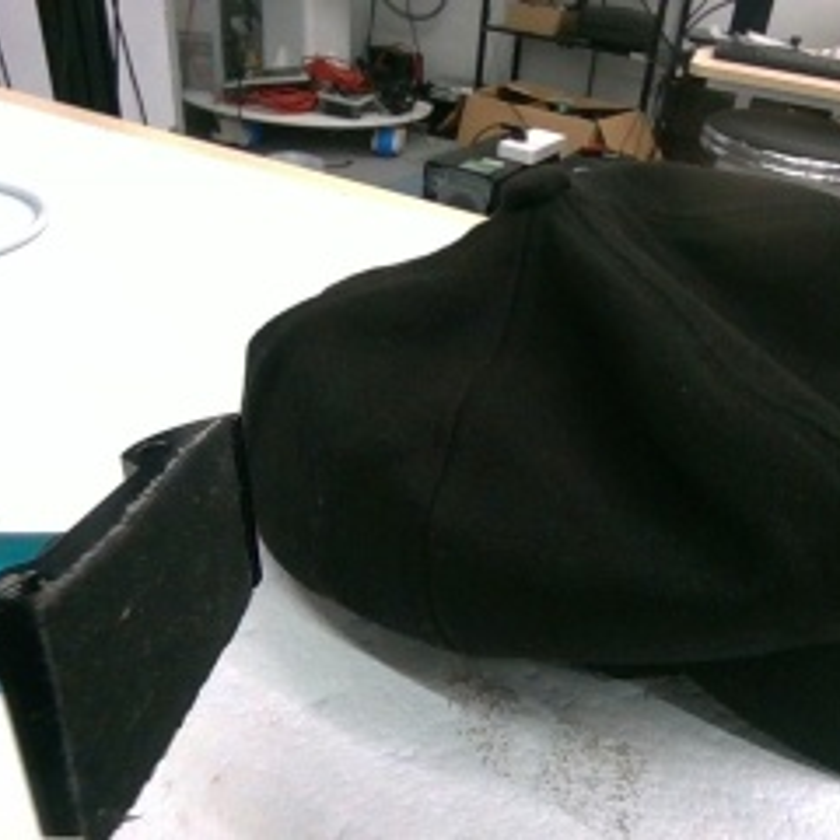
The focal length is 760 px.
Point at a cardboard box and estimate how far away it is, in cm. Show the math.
Pixel: (600, 127)
Endpoints: (462, 111), (650, 126)
Apparent size = √((650 − 462)² + (126 − 111)²) = 189 px
True size ≈ 66.7 cm
Depth = focal length × true size ÷ apparent size = 760 × 66.7 ÷ 189 = 268.2 cm
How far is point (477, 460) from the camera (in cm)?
15.9
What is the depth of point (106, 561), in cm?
6.5
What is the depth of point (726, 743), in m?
0.179
